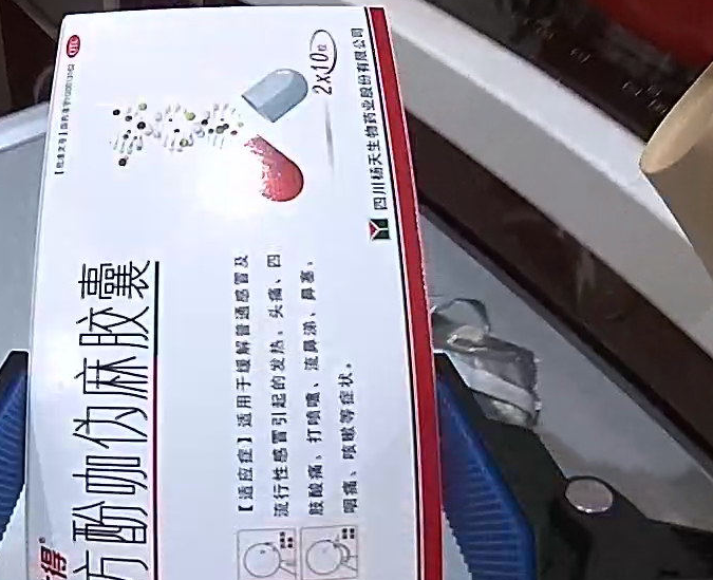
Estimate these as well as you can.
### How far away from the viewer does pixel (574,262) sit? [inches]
~13.8 inches

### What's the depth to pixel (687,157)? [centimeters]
~14.5 centimeters

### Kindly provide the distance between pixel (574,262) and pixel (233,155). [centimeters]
~27.6 centimeters

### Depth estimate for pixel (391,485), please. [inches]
~4.1 inches

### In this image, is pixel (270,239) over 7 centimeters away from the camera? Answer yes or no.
Yes

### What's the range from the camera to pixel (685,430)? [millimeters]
~366 millimeters

